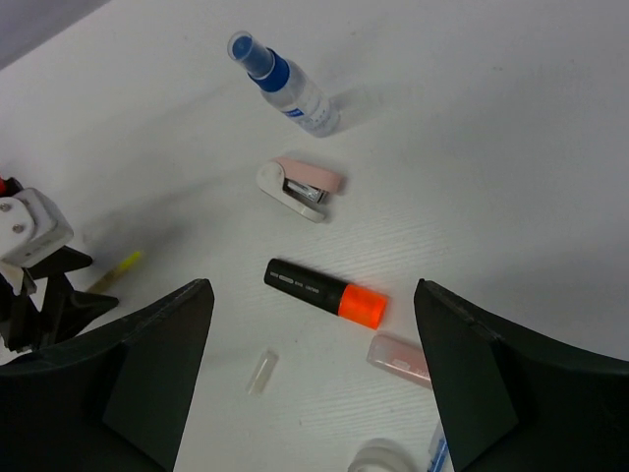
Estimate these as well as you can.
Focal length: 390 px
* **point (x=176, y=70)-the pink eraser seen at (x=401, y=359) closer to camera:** the pink eraser seen at (x=401, y=359)
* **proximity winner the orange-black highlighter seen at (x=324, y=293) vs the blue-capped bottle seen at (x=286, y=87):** the blue-capped bottle
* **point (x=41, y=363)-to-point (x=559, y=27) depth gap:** 202 mm
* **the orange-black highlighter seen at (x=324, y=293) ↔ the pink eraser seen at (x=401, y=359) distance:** 76 mm
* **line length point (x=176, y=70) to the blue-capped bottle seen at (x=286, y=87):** 206 mm
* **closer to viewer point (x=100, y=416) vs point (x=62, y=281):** point (x=100, y=416)
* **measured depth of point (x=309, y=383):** 326 mm
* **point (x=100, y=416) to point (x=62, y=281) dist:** 315 mm
